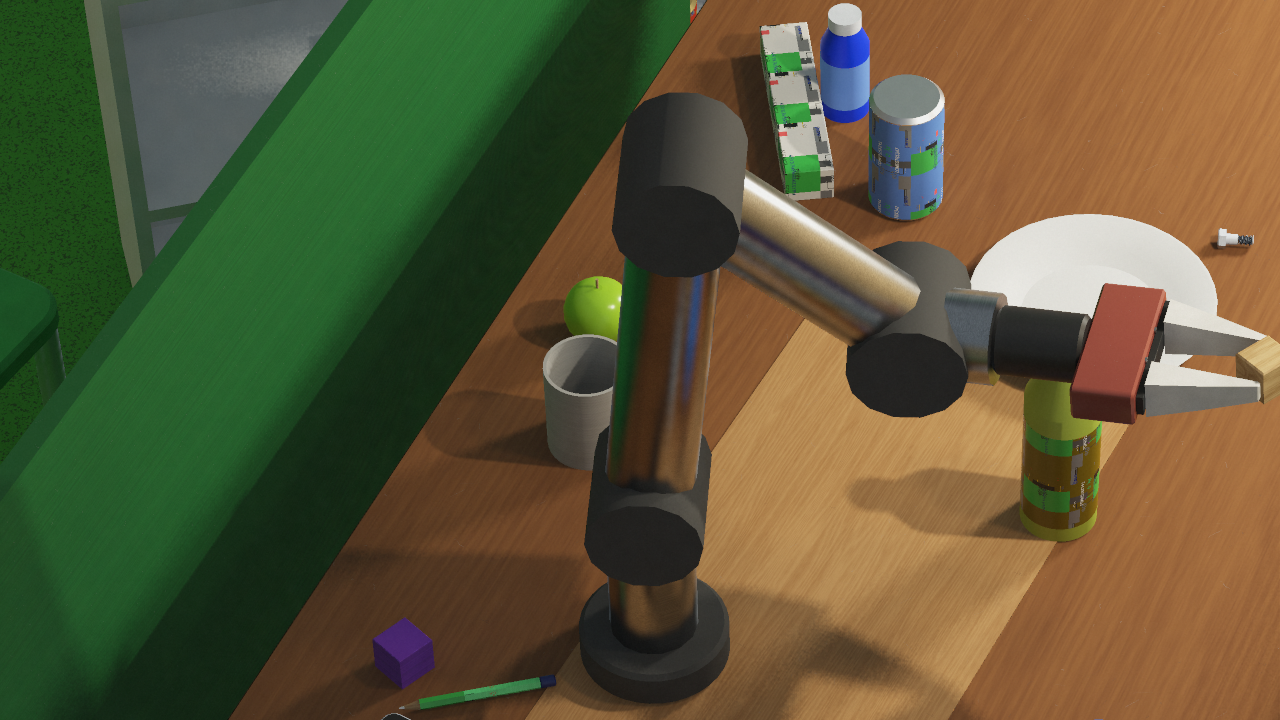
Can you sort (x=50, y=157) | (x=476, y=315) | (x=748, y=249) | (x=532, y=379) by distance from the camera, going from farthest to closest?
(x=50, y=157) → (x=476, y=315) → (x=532, y=379) → (x=748, y=249)

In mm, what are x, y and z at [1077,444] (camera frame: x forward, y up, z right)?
(3669, -68, 354)

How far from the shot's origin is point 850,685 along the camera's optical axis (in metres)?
3.646

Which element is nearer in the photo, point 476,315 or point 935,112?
point 935,112

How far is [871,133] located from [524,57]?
1.670 ft

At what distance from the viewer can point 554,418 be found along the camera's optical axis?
12.469ft

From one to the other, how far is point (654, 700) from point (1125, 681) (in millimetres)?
378

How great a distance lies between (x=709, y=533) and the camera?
3.768 metres

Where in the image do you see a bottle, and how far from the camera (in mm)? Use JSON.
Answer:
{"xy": [845, 65], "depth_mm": 4073}

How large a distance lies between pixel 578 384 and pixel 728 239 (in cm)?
59.4

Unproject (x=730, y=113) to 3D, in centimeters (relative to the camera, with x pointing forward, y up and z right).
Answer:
(332.1, 18.0, 6.6)

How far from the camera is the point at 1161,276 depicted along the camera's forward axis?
395.3 cm

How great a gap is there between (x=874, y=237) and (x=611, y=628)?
53.9 cm

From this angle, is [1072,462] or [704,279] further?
[1072,462]

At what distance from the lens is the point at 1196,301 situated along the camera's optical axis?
3.920m

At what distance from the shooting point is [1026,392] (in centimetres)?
367.0

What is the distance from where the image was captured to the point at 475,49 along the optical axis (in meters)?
4.245

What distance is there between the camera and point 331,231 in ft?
13.268
